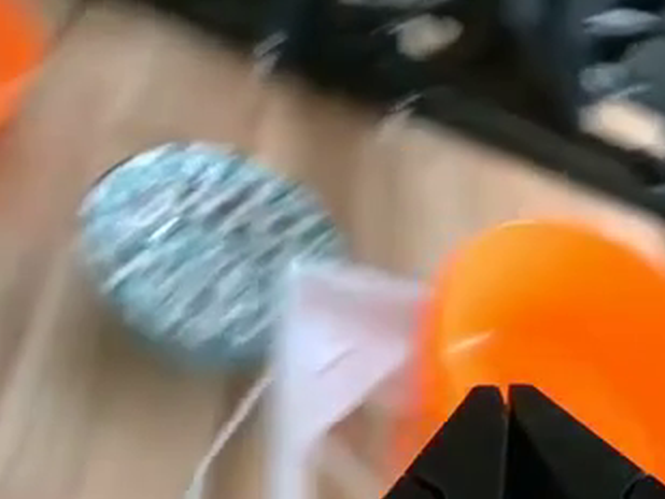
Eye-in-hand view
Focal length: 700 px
Point (61, 104) appears at a camera distance of 43.4 cm.
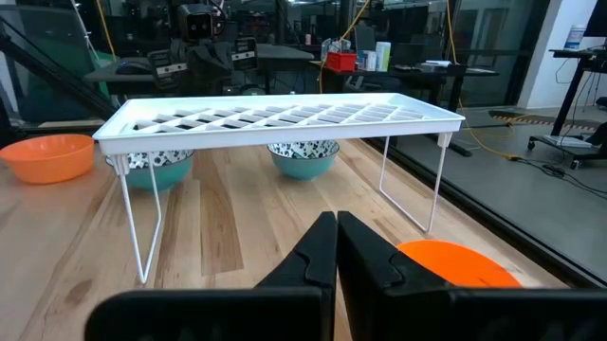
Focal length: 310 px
Point (23, 145) appears at a camera distance of 50.6 cm.
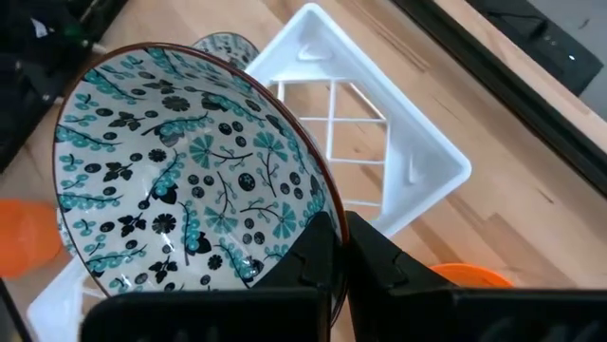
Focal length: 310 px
Point (310, 223) appears at a camera distance of 9.2 cm.
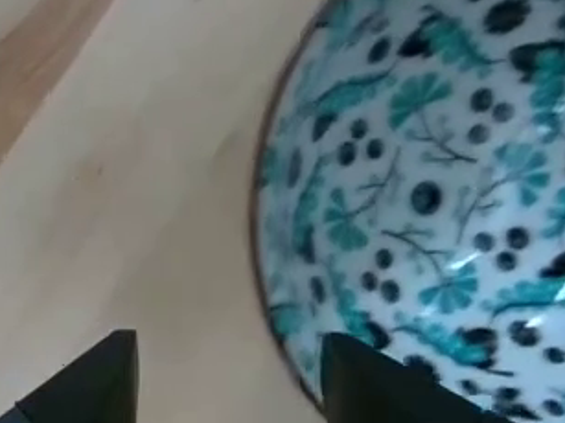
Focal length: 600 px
Point (295, 363) appears at a camera distance of 11.2 cm.
